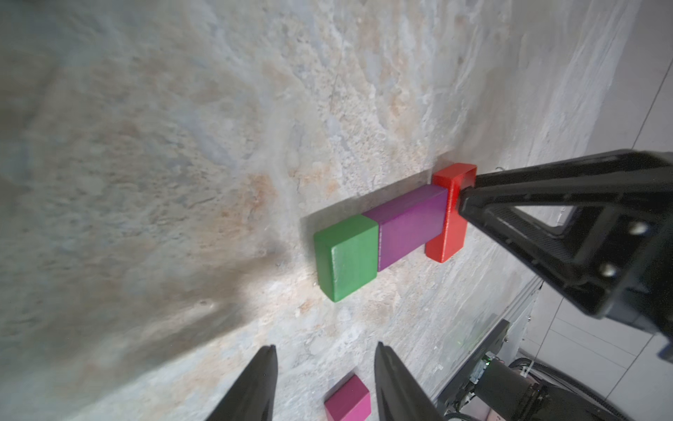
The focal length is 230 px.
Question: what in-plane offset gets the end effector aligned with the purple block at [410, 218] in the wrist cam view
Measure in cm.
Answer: Right 4.4 centimeters / up 3.3 centimeters.

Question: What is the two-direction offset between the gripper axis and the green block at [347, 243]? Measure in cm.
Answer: Right 0.9 centimeters / up 3.3 centimeters.

